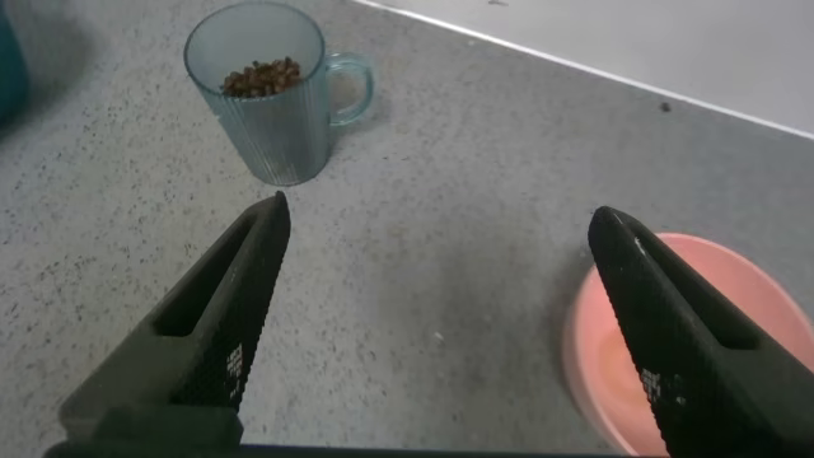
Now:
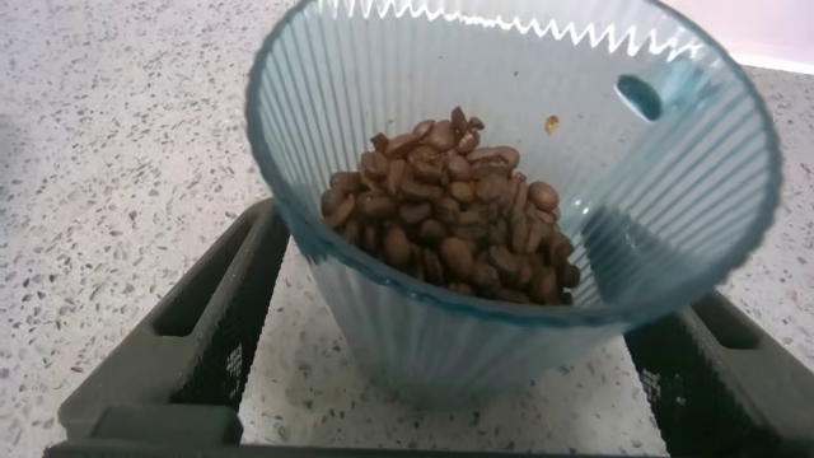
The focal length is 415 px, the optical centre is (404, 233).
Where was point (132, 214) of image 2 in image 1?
[157, 86]
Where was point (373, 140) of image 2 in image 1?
[251, 62]
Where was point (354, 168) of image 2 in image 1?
[242, 72]
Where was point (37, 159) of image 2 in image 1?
[113, 54]
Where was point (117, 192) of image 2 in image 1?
[151, 75]
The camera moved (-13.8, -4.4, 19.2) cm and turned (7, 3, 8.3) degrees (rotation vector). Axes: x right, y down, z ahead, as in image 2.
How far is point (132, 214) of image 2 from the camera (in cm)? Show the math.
Match in image 1: (157, 86)
Lens distortion: small
Without the rotation = (157, 86) rotated by (-7, -3, -8.3) degrees = (119, 175)
Disparity in y = 175 - 214 = -39 px
Pixels from centre = 175 - 233 = -58 px
Depth = (focal length * move down - pixels from centre * move ahead) / disparity = (415 * (-4.4) - (-58) * 19.2) / (-39) = (-1826 - (-1113.6)) / (-39) = -712.4 / (-39) = 18.3 cm
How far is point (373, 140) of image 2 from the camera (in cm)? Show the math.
Match in image 1: (251, 62)
Lens distortion: small
Without the rotation = (251, 62) rotated by (-7, -3, -8.3) degrees = (213, 140)
Disparity in x = 213 - 373 = -160 px
Pixels from centre = 213 - 404 = -191 px
Depth = (focal length * move right - pixels from centre * move ahead) / disparity = (415 * (-13.8) - (-191) * 19.2) / (-160) = (-5727 - (-3667.2)) / (-160) = -2059.8 / (-160) = 12.9 cm
